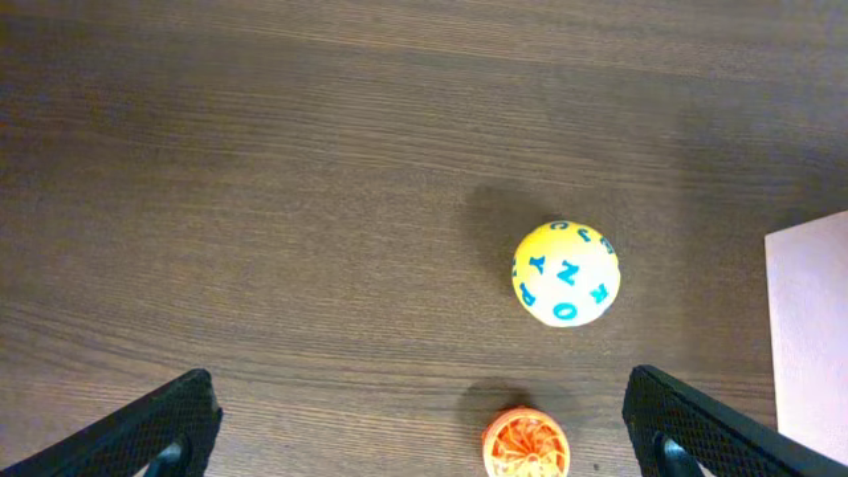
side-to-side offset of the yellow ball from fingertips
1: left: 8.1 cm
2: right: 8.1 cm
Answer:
2
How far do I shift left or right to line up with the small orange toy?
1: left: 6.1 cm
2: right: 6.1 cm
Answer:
2
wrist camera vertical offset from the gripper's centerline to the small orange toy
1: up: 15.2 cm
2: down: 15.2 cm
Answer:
2
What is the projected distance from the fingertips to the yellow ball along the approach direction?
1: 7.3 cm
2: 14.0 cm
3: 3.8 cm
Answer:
2
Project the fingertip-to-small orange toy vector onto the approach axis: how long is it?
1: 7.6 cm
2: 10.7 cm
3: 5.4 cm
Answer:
2
